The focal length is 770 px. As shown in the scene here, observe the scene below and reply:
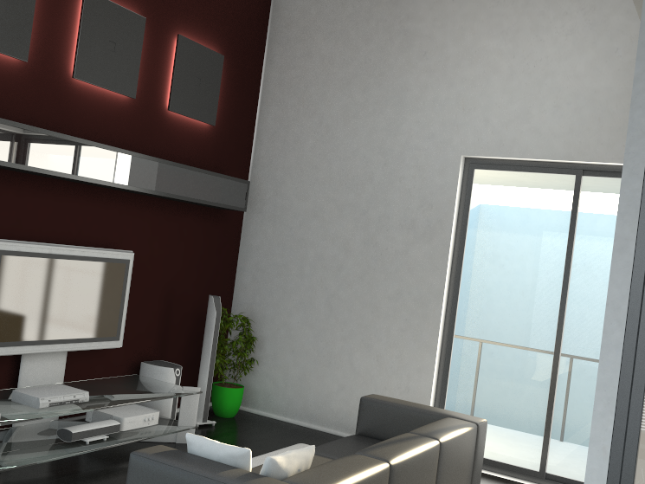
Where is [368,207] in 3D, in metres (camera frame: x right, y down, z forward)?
(0.43, -0.33, 7.27)

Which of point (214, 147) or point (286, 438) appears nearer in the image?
point (286, 438)

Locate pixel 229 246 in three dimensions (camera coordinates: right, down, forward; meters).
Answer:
(-0.94, 0.04, 7.78)

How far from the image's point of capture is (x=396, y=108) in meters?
7.21

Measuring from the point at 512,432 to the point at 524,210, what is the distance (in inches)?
74.7

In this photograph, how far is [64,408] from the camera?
5.12m

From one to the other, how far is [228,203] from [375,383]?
2153mm

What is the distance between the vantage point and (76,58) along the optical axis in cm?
571

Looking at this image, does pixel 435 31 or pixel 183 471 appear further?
pixel 435 31

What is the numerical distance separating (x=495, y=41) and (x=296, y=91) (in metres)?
2.04

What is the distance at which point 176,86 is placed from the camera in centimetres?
673

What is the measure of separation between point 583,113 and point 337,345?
3.02 meters

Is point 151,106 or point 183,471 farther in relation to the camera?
point 151,106

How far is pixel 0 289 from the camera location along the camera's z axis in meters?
5.16

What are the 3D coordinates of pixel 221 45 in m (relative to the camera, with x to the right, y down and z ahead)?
(-0.97, -1.88, 7.31)

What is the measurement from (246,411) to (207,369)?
102 cm

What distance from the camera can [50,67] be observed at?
5577 millimetres

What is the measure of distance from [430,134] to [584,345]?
89.2 inches

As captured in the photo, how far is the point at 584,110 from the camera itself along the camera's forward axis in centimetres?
640

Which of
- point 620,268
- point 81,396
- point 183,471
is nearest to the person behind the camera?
point 620,268

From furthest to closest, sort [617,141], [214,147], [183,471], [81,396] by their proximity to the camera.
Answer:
[214,147] > [617,141] > [81,396] > [183,471]

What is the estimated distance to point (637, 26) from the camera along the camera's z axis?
6.26 meters

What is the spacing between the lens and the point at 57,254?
5573 millimetres
